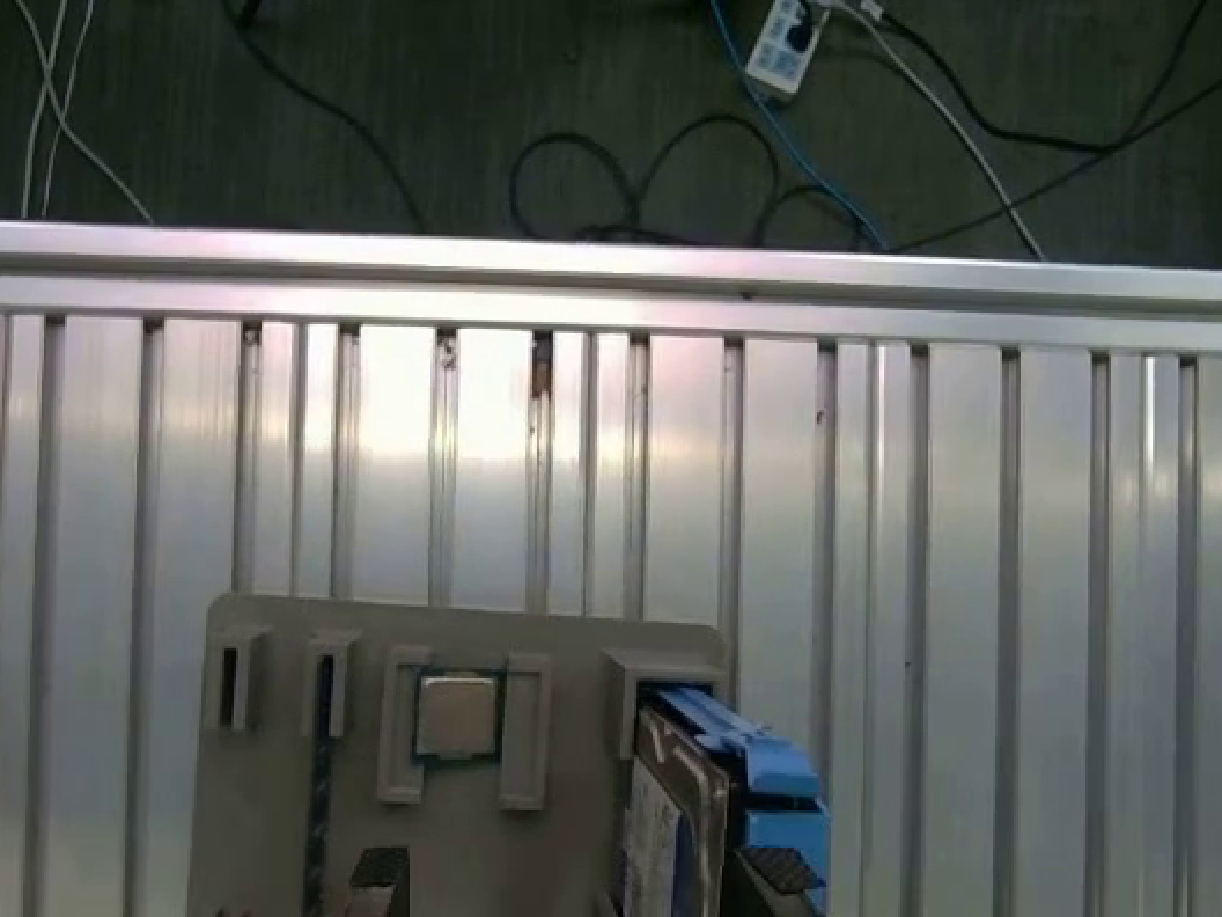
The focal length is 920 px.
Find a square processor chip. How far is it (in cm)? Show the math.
Location: (454, 716)
Edges: (455, 675), (455, 760)
Size in the image = 760 − 675 = 85 px
Actual size ≈ 3.4 cm
Distance from the camera = focal length × actual size ÷ size in the image = 920 × 3.4 ÷ 85 = 36.8 cm
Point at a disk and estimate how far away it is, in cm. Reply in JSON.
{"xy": [667, 851], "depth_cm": 27.4}
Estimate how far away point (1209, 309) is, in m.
0.395
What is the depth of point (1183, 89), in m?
1.282
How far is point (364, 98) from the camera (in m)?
1.230
